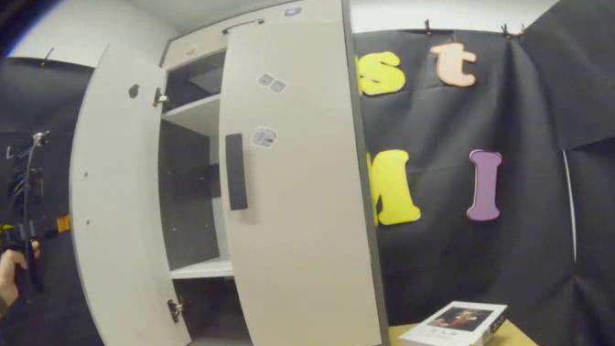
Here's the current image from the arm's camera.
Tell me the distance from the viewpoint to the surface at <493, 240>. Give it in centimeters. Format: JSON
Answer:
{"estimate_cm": 88.2}
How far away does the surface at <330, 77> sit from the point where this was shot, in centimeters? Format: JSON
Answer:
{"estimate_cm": 58.5}
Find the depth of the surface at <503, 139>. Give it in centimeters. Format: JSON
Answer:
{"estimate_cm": 93.0}
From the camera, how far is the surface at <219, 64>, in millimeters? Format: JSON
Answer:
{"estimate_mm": 764}
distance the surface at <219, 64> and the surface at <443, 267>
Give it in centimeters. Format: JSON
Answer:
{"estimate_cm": 106.6}
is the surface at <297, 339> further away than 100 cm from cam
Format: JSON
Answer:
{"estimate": false}
